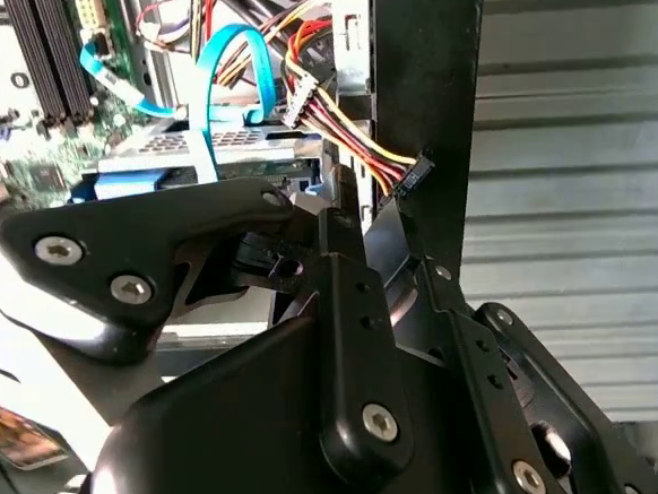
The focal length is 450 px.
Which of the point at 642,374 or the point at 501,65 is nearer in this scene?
the point at 501,65

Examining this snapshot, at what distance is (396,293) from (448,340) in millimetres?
33

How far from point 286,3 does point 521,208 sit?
241 millimetres

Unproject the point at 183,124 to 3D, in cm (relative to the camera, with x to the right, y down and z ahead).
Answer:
(-8.3, -7.0, 25.3)

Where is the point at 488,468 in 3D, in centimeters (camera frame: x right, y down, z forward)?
(2.5, 3.4, 6.9)

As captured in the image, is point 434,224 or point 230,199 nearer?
point 230,199

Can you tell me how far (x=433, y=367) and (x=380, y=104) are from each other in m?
0.099

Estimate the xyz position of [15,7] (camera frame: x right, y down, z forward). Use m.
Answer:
(-0.198, -0.152, 0.276)

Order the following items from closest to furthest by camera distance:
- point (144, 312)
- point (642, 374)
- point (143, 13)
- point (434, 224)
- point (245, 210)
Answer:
point (144, 312), point (245, 210), point (434, 224), point (143, 13), point (642, 374)

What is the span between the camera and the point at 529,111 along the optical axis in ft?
1.080

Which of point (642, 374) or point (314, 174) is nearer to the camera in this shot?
point (314, 174)

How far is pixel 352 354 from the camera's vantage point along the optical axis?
0.249 ft

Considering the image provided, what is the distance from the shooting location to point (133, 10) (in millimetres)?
290

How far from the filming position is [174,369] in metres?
0.220

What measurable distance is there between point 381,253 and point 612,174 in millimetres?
304

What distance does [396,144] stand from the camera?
16.4 centimetres

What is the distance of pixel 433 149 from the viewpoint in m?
0.165

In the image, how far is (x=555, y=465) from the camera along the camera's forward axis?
3.71 inches

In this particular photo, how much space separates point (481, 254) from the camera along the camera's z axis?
392 mm

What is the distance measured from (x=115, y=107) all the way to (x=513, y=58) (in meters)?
0.283

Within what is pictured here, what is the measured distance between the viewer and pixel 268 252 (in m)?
0.112

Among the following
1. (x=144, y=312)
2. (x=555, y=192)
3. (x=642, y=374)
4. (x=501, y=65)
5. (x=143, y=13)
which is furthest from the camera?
(x=642, y=374)

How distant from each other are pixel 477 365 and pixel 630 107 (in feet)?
1.090
